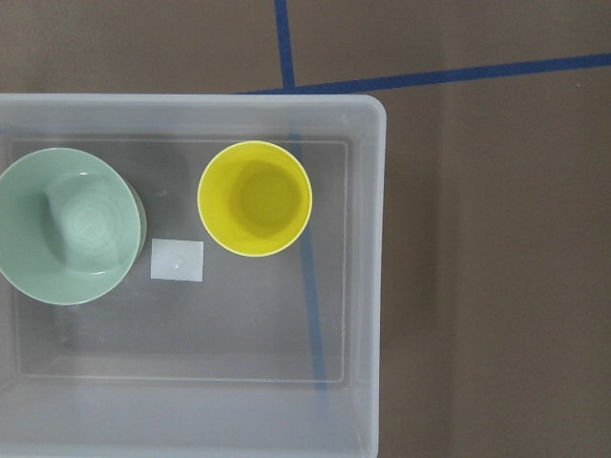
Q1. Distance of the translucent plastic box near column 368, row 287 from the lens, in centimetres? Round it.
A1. 30 centimetres.

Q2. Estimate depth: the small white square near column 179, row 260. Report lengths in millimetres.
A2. 386 millimetres.

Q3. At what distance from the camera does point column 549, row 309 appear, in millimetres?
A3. 385 millimetres.

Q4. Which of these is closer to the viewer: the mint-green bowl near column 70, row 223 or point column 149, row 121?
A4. Point column 149, row 121.

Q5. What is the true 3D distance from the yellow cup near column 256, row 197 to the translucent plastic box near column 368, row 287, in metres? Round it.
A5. 0.14 metres.

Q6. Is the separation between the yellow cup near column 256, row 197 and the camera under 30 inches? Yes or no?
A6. Yes.

